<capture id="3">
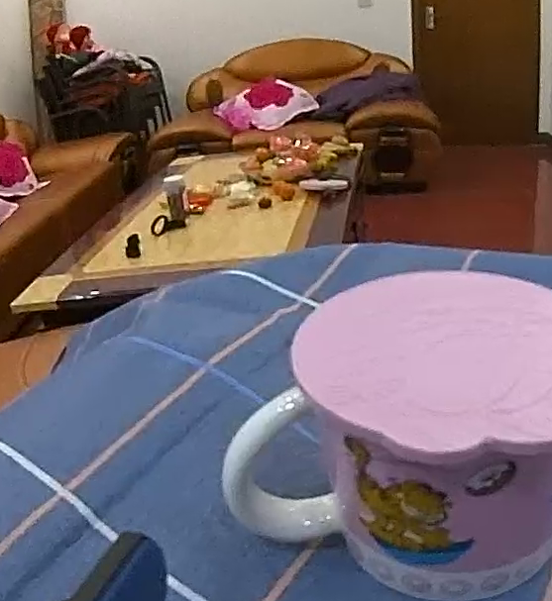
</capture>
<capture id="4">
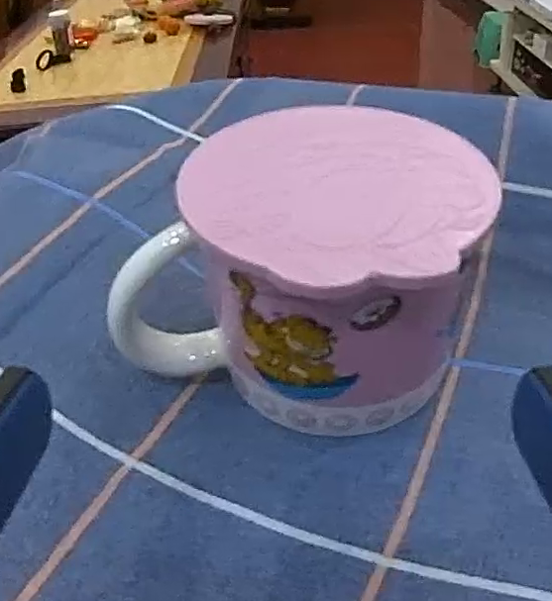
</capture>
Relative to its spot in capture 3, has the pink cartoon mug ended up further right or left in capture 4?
Left.
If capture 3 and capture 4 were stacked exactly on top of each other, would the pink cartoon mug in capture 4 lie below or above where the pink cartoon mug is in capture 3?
Above.
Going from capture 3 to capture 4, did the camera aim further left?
No.
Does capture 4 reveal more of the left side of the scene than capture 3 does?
No.
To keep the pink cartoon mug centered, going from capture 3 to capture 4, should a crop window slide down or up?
Up.
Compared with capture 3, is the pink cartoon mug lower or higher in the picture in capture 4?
Higher.
